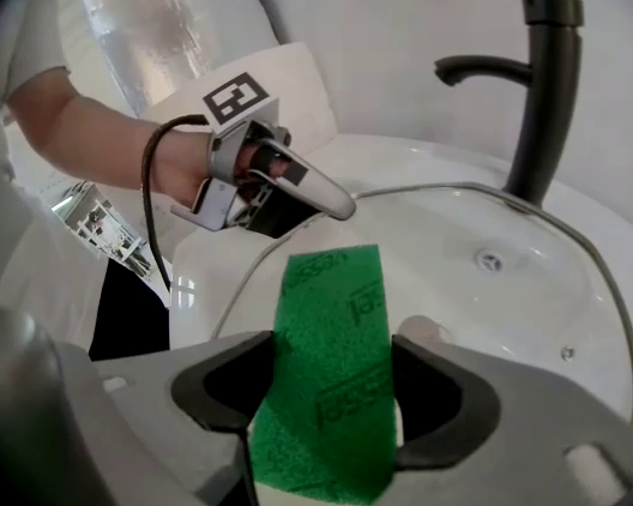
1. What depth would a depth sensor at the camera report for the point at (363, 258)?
Approximately 11.5 cm
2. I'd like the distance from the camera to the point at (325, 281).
Approximately 11.5 cm
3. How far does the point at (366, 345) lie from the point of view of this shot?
Approximately 9.7 cm
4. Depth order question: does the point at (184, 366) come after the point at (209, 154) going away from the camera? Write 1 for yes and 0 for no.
0
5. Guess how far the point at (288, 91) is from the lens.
Approximately 28.7 cm
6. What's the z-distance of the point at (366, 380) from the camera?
Approximately 8.8 cm
